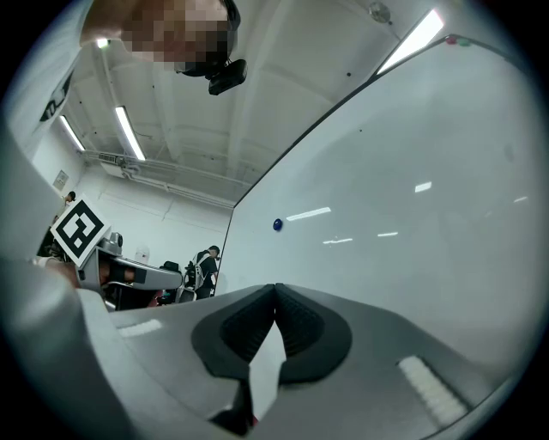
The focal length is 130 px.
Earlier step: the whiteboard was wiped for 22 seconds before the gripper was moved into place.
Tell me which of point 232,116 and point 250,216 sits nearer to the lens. Point 250,216
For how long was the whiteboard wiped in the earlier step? The whiteboard was wiped for 22 seconds.
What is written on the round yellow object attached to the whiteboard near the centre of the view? The round object near the centre of the view is dark blue rather than yellow, and no writing is visible on it.
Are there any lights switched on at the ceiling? Yes, there are.
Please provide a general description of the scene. The photo shows an indoor room with white walls and bright ceiling lights, seen through a wide-angle lens. A large, glossy whiteboard fills the right side, and gripper jaws are visible at the bottom. People and equipment can be seen on the left, along with a square black-and-white marker.
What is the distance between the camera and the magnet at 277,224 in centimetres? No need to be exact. 31 cm
